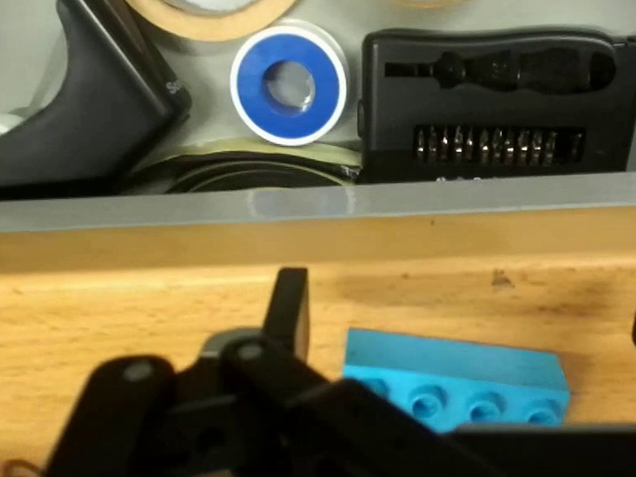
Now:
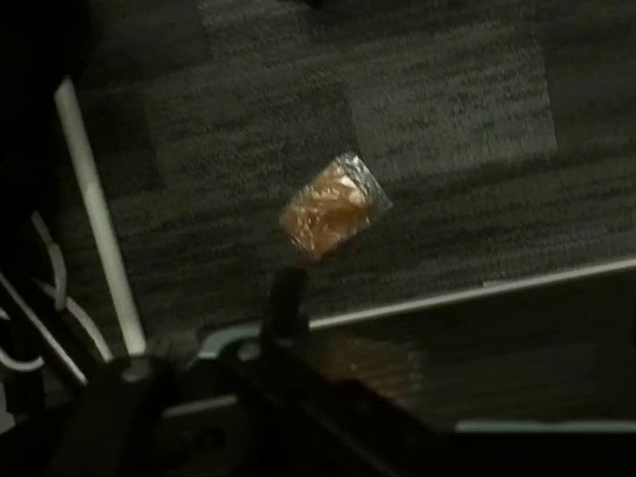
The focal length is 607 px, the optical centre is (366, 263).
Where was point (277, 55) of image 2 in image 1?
out of view
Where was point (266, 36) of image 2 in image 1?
out of view
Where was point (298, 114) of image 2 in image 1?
out of view
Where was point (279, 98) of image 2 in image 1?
out of view
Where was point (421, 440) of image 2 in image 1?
on the gripper
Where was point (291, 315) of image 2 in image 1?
on the gripper
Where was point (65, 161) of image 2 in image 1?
out of view
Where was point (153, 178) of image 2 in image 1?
out of view
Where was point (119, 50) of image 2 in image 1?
out of view
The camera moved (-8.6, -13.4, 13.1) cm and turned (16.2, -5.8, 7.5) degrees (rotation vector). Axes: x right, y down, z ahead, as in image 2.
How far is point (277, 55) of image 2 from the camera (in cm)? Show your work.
Same point in image 1: out of view, so can't triangulate
Estimated depth ~ 95.6 cm
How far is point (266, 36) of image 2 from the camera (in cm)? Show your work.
Same point in image 1: out of view, so can't triangulate
Estimated depth ~ 95.2 cm
